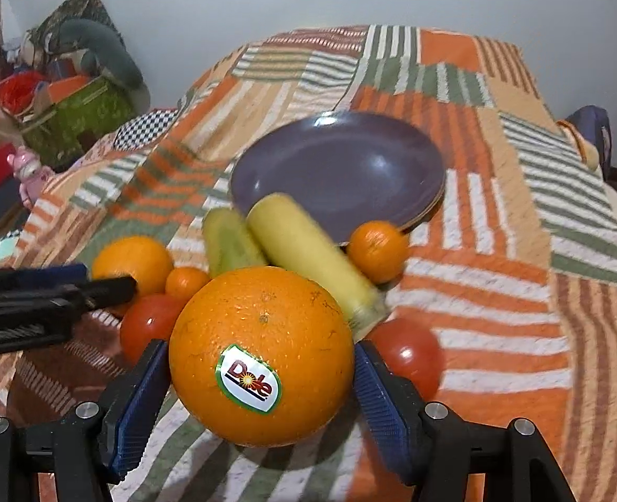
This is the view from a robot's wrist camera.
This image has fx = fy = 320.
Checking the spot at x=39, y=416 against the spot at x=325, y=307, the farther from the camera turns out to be the spot at x=39, y=416.
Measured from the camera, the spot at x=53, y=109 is 97 cm away.
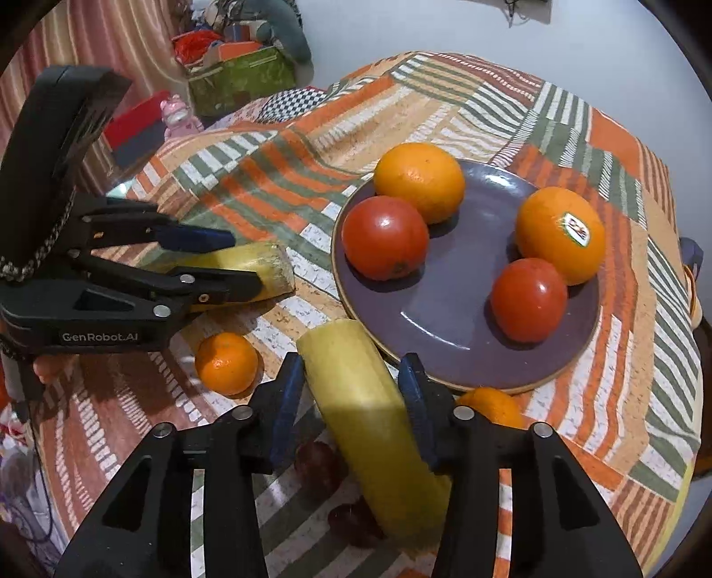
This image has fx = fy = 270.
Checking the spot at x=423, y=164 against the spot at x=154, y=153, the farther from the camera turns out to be the spot at x=154, y=153.
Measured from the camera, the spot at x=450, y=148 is 25 cm away.
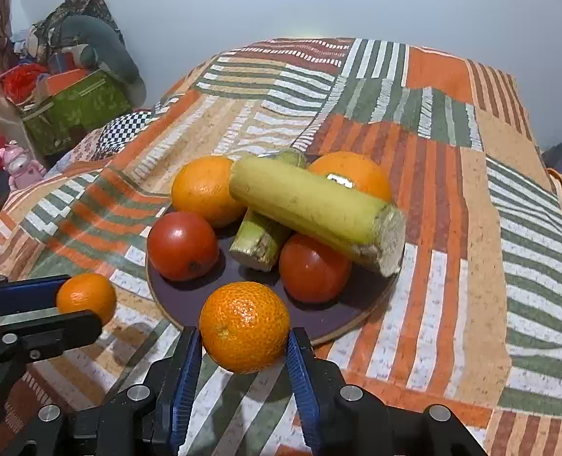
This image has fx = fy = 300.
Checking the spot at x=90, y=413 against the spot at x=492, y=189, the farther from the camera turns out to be the spot at x=492, y=189.
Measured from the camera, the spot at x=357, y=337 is 16 cm away.
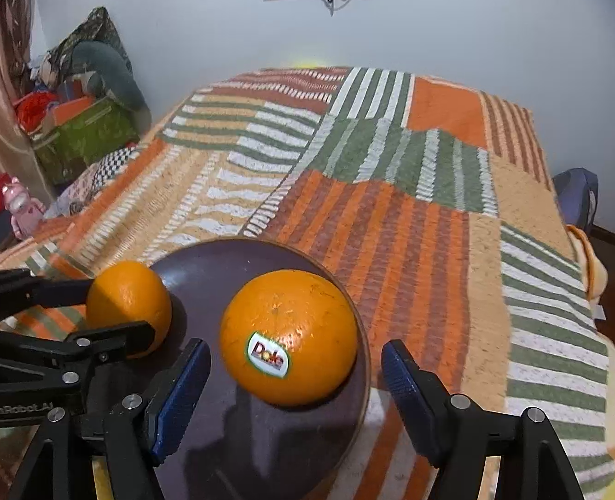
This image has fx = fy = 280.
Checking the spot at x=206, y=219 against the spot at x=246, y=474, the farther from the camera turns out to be the spot at x=206, y=219.
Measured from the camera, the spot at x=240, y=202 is 27 cm away.
